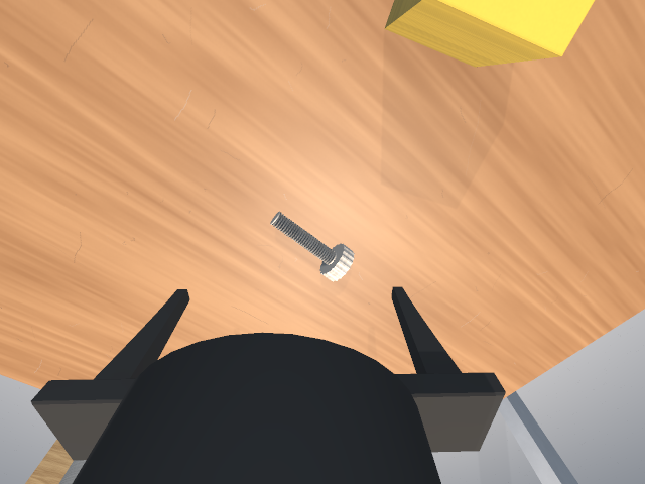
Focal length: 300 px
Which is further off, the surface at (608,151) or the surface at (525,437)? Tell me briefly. The surface at (525,437), by depth.
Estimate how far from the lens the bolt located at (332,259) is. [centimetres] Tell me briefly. Estimated at 15.1 cm.
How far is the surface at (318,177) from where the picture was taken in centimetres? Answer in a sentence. The depth is 14.5 cm.
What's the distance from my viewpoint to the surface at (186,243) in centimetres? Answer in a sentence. The camera is 15.9 cm from the surface at (186,243).
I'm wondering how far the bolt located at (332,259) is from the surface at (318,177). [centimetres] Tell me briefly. Approximately 4.1 cm.
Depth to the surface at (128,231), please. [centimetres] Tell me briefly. Approximately 15.4 cm.
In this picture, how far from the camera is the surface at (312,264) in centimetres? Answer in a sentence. That's 16.8 cm.
